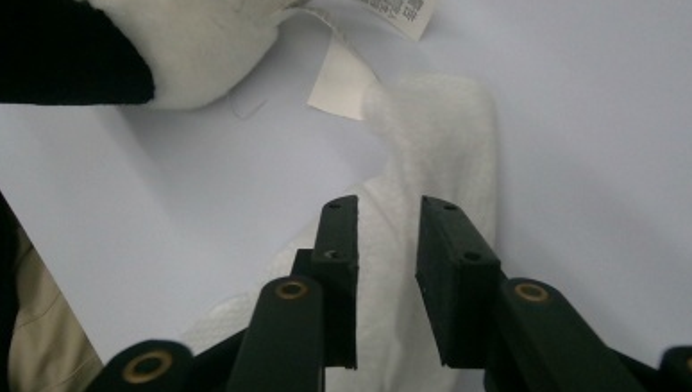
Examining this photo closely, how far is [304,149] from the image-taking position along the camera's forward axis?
0.179 meters

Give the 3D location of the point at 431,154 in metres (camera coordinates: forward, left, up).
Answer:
(0.162, -0.036, 0.017)

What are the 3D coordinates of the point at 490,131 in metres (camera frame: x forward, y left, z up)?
(0.166, -0.062, 0.028)

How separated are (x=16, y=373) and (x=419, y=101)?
34.1 cm

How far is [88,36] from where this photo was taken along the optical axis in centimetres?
13.5

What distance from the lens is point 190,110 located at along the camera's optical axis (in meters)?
0.193

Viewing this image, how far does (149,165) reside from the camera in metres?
0.189

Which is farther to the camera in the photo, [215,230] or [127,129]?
[127,129]

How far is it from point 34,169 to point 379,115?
0.176m

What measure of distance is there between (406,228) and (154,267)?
113mm

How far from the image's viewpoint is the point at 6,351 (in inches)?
11.08

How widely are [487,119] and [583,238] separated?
6.2 cm

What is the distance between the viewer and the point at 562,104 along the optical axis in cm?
16.5

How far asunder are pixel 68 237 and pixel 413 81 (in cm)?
17.8

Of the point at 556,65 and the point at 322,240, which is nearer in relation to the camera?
the point at 322,240

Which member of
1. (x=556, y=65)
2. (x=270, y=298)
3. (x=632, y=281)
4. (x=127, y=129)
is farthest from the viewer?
(x=127, y=129)

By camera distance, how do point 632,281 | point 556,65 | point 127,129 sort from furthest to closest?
1. point 127,129
2. point 556,65
3. point 632,281

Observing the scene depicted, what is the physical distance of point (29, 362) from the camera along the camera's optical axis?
28.6 centimetres

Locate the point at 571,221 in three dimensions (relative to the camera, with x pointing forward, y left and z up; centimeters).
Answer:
(15.1, -8.9, -1.0)

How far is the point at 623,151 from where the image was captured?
0.511 feet

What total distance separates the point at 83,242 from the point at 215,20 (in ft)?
0.391

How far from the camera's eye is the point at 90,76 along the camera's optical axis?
141mm
